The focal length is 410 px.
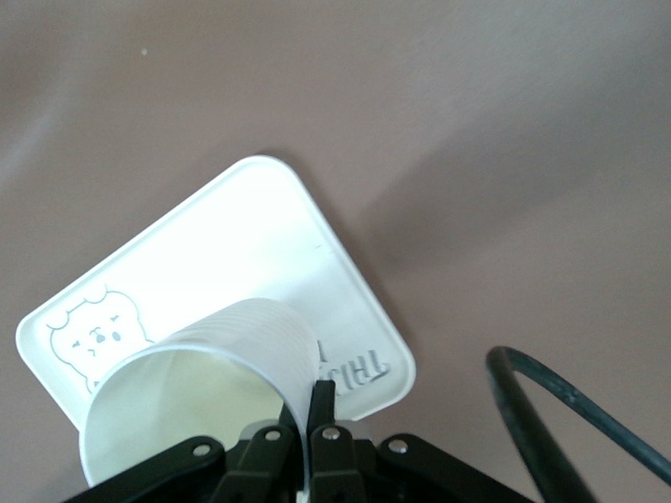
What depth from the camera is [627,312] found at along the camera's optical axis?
0.946ft

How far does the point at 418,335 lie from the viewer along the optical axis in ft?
1.042

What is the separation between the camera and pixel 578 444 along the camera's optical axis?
316 mm

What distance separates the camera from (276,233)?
1.030 feet

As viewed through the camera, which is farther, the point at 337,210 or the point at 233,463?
the point at 337,210

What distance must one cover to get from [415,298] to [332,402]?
0.594 ft

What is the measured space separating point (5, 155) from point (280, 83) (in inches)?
9.74

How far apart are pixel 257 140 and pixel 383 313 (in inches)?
6.34

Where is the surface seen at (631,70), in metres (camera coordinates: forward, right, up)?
(0.255, 0.186, 0.116)

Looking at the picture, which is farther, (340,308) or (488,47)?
(340,308)

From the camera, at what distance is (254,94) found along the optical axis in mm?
296

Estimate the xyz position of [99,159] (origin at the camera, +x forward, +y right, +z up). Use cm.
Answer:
(32.7, -19.4, 7.6)

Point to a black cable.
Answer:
(576,400)

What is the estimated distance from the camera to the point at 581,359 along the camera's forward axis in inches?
11.86

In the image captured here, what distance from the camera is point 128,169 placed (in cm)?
32.5

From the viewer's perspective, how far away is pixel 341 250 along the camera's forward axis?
30.3 centimetres

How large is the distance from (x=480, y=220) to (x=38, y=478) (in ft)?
1.653

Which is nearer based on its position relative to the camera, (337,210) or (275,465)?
(275,465)
